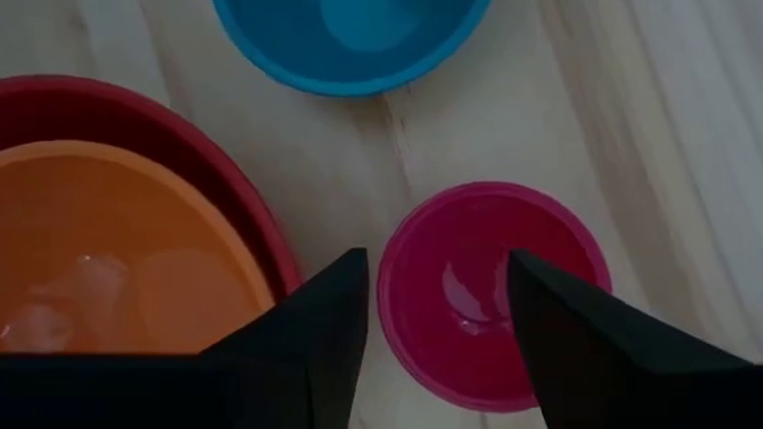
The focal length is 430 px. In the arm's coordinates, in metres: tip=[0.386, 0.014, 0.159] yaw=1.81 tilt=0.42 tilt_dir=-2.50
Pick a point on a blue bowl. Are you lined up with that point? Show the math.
Blue bowl: at (346, 19)
Going straight down, the gripper lands at: (454, 232)
Error right in the image ≈ -0.067 m
Error up in the image ≈ 0.132 m
Image right, in the arm's axes = (cos(yaw), sin(yaw)) = (cos(1.81), sin(1.81)) = (-0.237, 0.972)
Image up, in the arm's axes = (-sin(yaw), cos(yaw)) = (-0.972, -0.237)
Move = error right × image right + error up × image up = -0.067 × (-0.237, 0.972) + 0.132 × (-0.972, -0.237) = (-0.112, -0.096) m
Goal = tip + move = (0.386, 0.014) + (-0.112, -0.096) = (0.274, -0.082) m
Length of the move = √((-0.112)² + (-0.096)²) = 0.148 m
Lined up (within 0.02 m)? 0.148 ≥ 0.02, so no
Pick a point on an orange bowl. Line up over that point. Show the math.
Orange bowl: at (114, 264)
Going straight down, the gripper lands at: (454, 232)
Error right in the image ≈ -0.200 m
Error up in the image ≈ -0.020 m
Image right, in the arm's axes = (cos(yaw), sin(yaw)) = (cos(1.81), sin(1.81)) = (-0.237, 0.972)
Image up, in the arm's axes = (-sin(yaw), cos(yaw)) = (-0.972, -0.237)
Move = error right × image right + error up × image up = -0.200 × (-0.237, 0.972) + (-0.020) × (-0.972, -0.237) = (0.067, -0.190) m
Goal = tip + move = (0.386, 0.014) + (0.067, -0.190) = (0.453, -0.176) m
Length of the move = √(0.067² + (-0.190)²) = 0.201 m
Lined up before the move (within 0.02 m)? 0.201 ≥ 0.02, so no
